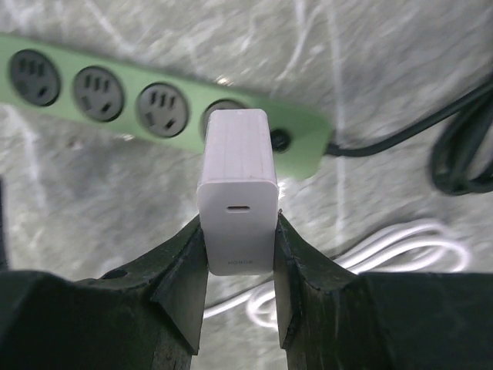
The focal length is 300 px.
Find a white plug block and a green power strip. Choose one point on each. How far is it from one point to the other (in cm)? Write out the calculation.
White plug block: pixel (239, 190), depth ≈ 10.6 cm
Green power strip: pixel (306, 126), depth ≈ 19.6 cm
Difference across the image ≈ 5.6 cm
Depth difference = 19.6 - 10.6 = 9.0 cm
Distance = √(difference across the image² + depth difference²) = √(5.6² + 9.0²) = 10.6 cm
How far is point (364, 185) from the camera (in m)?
0.237
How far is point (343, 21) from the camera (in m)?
0.200
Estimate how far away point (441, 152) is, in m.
0.214
